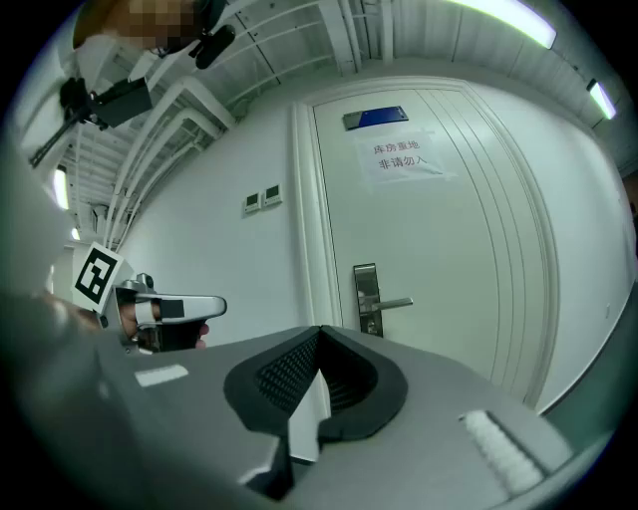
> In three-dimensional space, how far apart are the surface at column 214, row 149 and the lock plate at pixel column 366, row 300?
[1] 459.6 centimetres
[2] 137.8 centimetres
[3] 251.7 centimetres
2
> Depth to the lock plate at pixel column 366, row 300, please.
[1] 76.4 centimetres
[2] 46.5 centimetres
2
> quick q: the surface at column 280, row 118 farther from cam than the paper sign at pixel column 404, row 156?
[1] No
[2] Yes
2
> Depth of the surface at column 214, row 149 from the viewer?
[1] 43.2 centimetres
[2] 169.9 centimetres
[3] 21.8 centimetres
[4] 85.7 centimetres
4
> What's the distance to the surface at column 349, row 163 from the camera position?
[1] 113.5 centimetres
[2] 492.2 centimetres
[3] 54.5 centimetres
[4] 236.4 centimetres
3
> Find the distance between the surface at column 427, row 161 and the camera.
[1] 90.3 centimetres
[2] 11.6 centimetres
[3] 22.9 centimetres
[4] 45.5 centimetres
4
